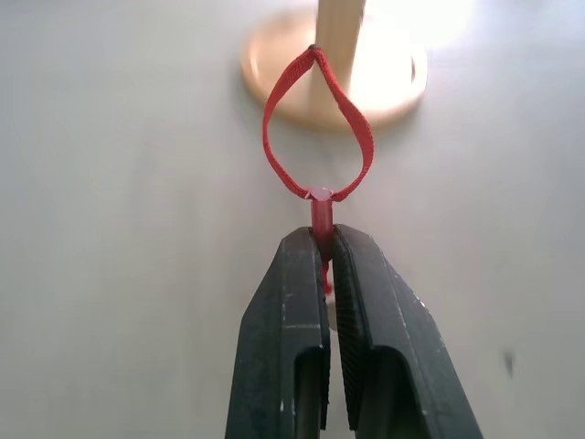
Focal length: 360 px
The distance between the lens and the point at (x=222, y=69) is 26 centimeters.
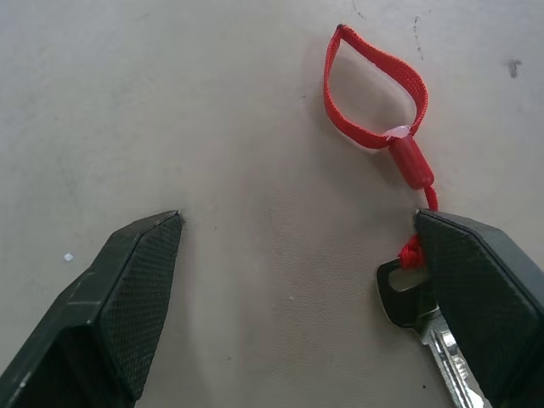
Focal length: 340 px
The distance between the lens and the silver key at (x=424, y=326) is 9 centimeters.
